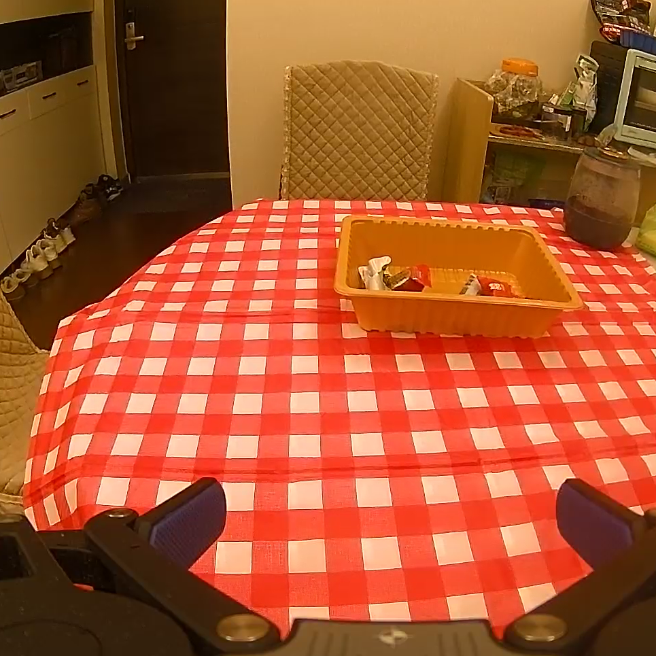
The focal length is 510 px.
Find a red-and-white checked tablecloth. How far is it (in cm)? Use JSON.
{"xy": [377, 419], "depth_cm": 46.9}
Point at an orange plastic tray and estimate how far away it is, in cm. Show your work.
Location: (453, 323)
Edge pixels: (336, 271), (571, 284)
Size in the image = √((571 - 336)² + (284 - 271)²) = 235 px
Real size ≈ 27.4 cm
Depth = focal length · real size / size in the image = 510 · 27.4 / 235 = 59.5 cm
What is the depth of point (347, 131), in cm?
132.9
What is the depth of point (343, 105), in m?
1.285
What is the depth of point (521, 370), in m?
0.542
